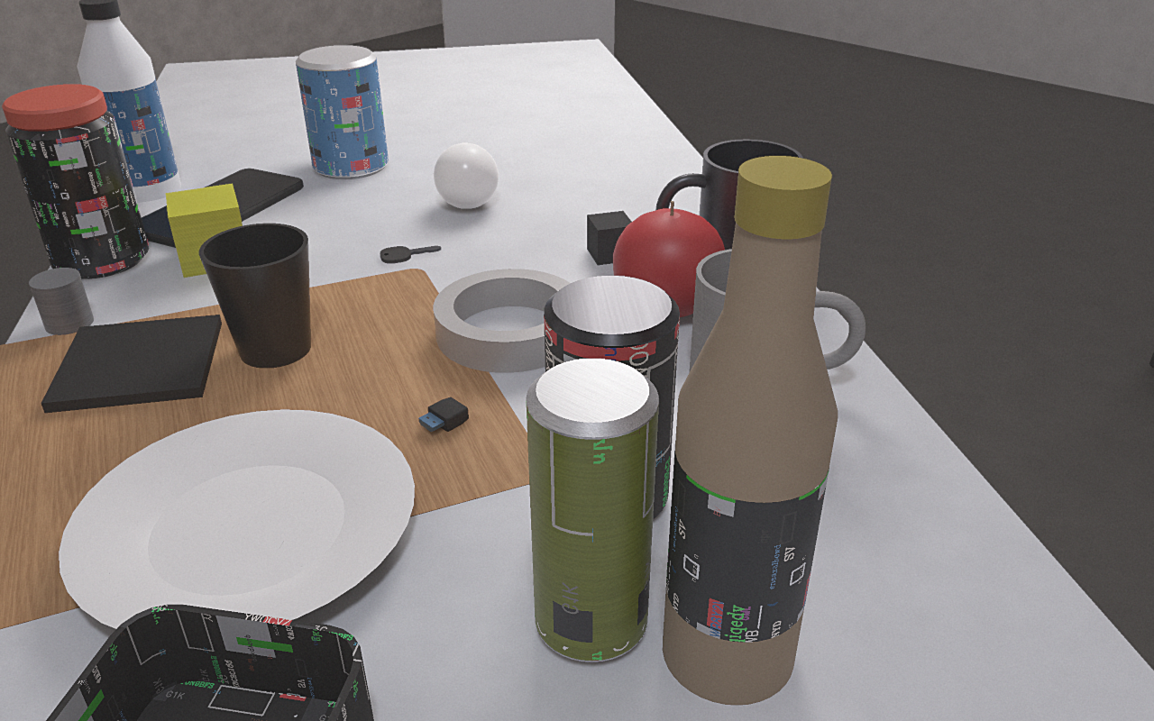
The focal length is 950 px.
I need to know which of the bottle at x=753, y=450 and the plug at x=444, y=415 is farther from the camera.
Answer:
plug
Find the distance between the surface at x=361, y=661 and the camera. Report lengths in cm.
Answer:
37.3
Which has the lower depth value, the plate at x=239, y=518 or the surface at x=283, y=274?
Answer:
plate at x=239, y=518
what is distance between the bottle at x=753, y=450 and the plug at x=444, y=415
Report lengths in cm.
Answer:
27.5
Could you check if the surface at x=950, y=44 is closer to the camera than 600 cm?
Answer:
Yep.
